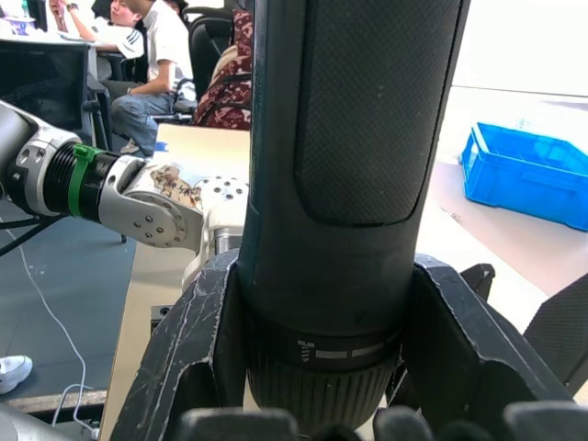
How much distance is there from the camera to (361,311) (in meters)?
0.070

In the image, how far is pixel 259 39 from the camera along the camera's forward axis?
2.35 inches

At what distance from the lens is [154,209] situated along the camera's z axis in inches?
9.80

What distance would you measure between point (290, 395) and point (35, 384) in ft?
3.562

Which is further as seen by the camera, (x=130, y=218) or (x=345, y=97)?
(x=130, y=218)

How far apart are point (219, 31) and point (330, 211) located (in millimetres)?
1058

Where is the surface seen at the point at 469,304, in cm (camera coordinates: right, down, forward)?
(3.2, 1.5, 6.6)

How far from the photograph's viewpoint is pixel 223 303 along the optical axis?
6.7 centimetres

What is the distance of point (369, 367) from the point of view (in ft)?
0.250

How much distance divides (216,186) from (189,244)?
0.155 feet

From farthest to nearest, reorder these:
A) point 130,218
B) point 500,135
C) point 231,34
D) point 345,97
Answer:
point 231,34, point 500,135, point 130,218, point 345,97

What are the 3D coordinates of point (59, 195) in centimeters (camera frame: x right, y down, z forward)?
(-16.5, -1.8, 24.9)

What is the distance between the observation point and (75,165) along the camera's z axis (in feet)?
0.806

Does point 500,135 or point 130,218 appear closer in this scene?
point 130,218

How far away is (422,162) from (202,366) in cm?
5.0

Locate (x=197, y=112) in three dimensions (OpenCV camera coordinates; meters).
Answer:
(-0.252, -0.276, 0.920)

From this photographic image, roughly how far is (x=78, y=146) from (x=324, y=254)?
25.0 centimetres

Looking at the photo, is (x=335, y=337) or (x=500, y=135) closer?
(x=335, y=337)

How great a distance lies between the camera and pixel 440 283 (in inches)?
2.82

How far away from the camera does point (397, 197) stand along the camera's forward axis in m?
0.063

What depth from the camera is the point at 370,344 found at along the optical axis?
0.074 metres

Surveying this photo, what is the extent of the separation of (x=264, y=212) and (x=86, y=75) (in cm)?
148.8

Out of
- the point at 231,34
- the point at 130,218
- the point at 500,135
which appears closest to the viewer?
the point at 130,218
